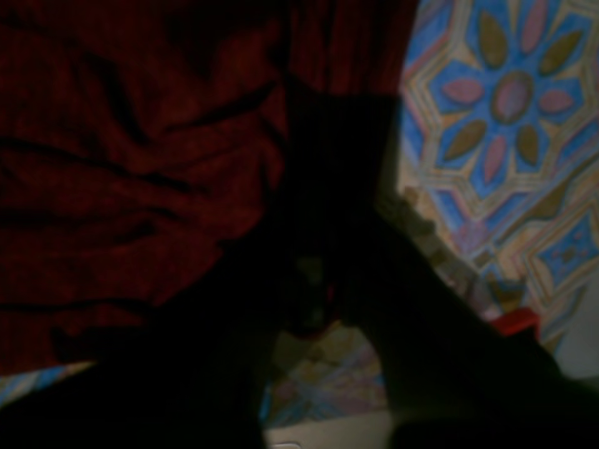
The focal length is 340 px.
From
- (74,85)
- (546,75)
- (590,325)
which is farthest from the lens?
(590,325)

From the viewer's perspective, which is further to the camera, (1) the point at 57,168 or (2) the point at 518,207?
(2) the point at 518,207

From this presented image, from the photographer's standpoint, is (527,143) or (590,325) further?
(590,325)

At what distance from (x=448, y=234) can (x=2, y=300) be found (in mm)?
153

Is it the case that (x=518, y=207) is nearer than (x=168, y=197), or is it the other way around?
(x=168, y=197)

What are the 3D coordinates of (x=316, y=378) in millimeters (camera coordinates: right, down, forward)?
(8, 68, 151)

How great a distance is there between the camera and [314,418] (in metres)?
0.161

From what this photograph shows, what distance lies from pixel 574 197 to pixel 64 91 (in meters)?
0.188

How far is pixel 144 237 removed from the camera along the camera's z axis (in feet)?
0.350

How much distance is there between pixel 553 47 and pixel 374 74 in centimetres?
7.0

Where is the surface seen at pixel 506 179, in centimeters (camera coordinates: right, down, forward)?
(8.3, -1.8, 13.0)

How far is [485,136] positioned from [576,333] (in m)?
0.144

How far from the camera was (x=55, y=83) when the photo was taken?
88 millimetres

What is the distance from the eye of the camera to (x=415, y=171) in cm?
12.1

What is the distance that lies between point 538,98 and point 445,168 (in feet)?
0.140

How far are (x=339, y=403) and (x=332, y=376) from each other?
0.062 feet

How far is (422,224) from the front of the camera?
0.130m

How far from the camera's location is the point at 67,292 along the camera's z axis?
0.360ft

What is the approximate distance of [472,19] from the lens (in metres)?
0.103

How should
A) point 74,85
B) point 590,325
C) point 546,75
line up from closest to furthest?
point 74,85 → point 546,75 → point 590,325

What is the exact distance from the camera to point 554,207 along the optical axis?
141 millimetres

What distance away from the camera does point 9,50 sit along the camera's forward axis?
0.274 ft

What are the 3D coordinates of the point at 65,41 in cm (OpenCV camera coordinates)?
(-5.5, -4.3, 8.5)
